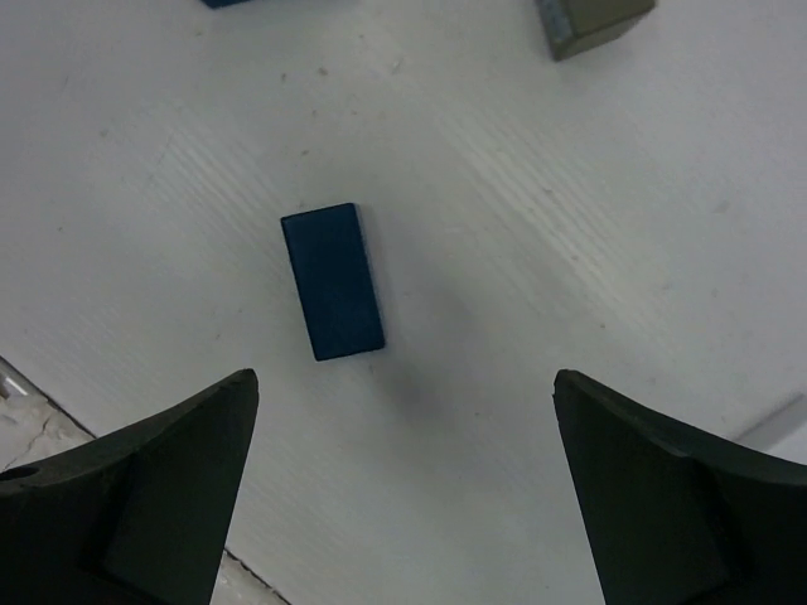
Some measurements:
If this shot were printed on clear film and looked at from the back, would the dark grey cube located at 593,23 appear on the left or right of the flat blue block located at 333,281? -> Left
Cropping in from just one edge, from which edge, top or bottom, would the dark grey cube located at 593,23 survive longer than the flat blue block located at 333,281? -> Bottom
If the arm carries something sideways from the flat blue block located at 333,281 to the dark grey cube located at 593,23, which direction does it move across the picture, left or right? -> Right
